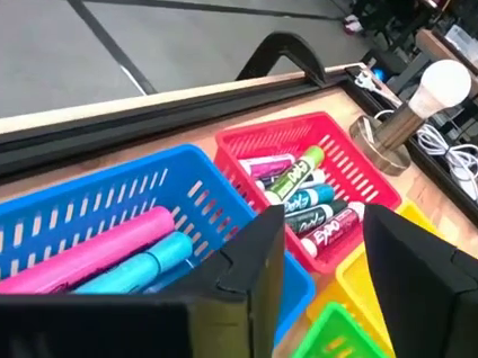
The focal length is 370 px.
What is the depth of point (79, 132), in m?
0.227
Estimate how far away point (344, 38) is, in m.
3.980
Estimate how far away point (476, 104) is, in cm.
168.0
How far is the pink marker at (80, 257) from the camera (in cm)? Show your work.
True size ≈ 1.7 cm
Edges: (75, 246), (90, 277)
Size in pixels = sqrt((90 - 75)^2 + (277 - 246)^2) = 34 px
Distance from the camera = focal length * true size / size in pixels = 370 * 1.7 / 34 = 18.5 cm
